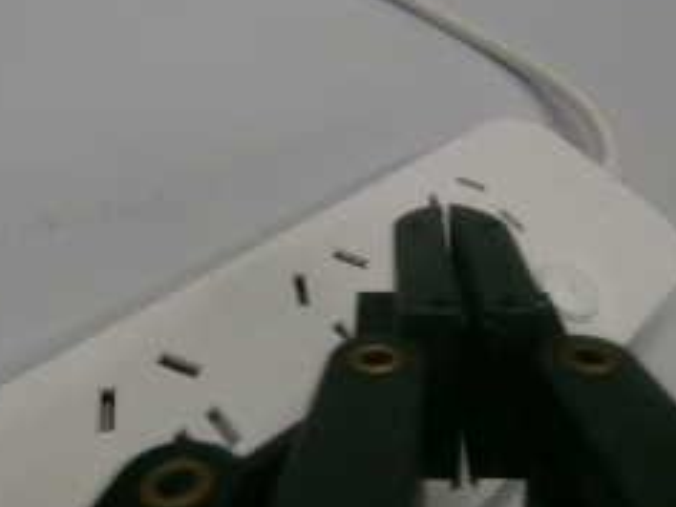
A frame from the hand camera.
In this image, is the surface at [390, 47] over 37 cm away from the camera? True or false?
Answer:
false
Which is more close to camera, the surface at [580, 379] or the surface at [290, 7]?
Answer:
surface at [580, 379]
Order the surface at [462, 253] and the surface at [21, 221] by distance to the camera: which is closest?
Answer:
surface at [462, 253]
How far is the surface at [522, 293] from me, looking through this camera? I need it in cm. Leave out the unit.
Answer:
7.9
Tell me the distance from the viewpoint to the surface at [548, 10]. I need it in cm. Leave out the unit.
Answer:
28.2
